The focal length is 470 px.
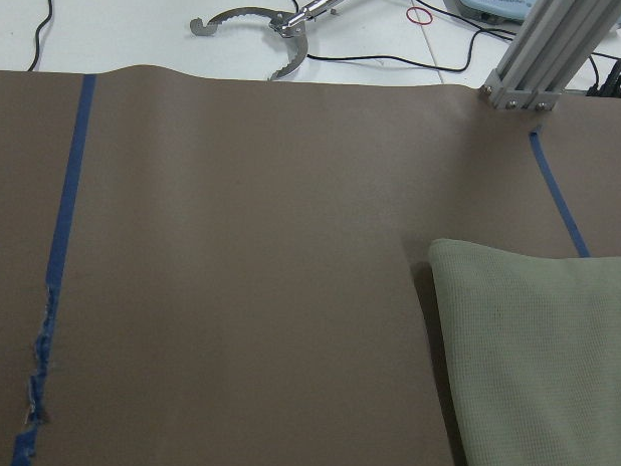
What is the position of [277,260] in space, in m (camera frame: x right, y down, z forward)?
(-0.023, 0.020, 0.334)

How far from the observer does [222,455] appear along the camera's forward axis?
264 millimetres

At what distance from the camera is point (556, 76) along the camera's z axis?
42.8cm

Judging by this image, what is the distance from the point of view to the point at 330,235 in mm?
352

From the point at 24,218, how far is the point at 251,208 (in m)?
0.156

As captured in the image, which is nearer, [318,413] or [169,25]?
[318,413]

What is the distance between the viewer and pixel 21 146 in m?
0.350

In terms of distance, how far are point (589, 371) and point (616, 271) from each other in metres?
0.097

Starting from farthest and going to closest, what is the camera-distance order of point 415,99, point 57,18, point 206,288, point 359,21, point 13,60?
point 359,21 → point 57,18 → point 13,60 → point 415,99 → point 206,288

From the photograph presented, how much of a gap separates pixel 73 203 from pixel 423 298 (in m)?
0.259

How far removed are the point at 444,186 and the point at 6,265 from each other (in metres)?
0.330

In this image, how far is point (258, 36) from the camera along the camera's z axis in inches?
24.44

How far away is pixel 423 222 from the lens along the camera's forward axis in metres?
0.373

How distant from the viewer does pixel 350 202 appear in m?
0.371

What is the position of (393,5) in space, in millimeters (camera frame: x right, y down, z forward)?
(126, -346, 710)

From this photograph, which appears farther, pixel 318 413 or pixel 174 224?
pixel 174 224

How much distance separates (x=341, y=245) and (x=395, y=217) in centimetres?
5.4

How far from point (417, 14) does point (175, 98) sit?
0.468 meters

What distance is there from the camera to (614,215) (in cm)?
40.9

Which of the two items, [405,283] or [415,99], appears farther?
[415,99]

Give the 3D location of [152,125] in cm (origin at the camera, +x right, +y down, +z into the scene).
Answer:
(-12.8, -8.8, 38.0)

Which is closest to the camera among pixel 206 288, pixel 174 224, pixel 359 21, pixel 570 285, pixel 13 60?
pixel 206 288

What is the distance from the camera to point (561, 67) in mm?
417
